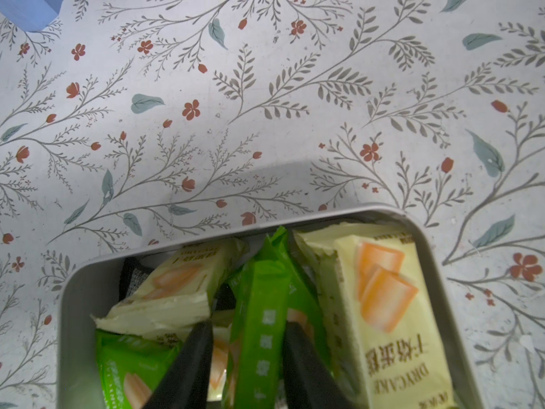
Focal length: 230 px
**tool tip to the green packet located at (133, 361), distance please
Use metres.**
I estimate 0.063 metres.

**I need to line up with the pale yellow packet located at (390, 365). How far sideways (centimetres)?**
Maybe 5.6 centimetres right.

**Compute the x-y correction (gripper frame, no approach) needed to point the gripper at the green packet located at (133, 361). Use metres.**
The gripper should go 0.055 metres left and 0.030 metres down.

